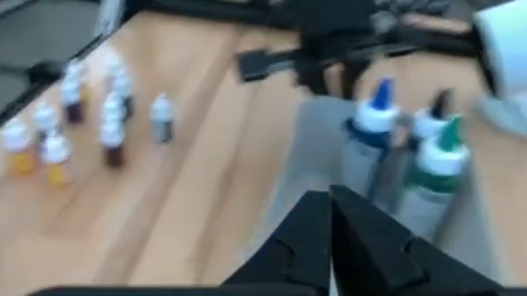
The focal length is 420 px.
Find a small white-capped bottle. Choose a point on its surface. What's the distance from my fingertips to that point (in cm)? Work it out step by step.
Where the fingertips would meet: pixel (328, 200), depth ≈ 10.9 cm
Small white-capped bottle: pixel (20, 145), depth ≈ 34.2 cm
Forward = object depth − fingertip depth = 34.2 − 10.9 = 23.3 cm
Right of the fingertips ≈ -23.1 cm
Down from the fingertips ≈ -0.5 cm
Straight-line distance = √(forward² + right² + down²) = √(23.3² + (-23.1)² + (-0.5)²) = 32.8 cm
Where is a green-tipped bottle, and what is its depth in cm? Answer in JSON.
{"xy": [431, 182], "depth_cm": 28.4}
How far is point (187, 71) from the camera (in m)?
0.53
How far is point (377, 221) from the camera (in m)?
0.08
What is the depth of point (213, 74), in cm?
53.5
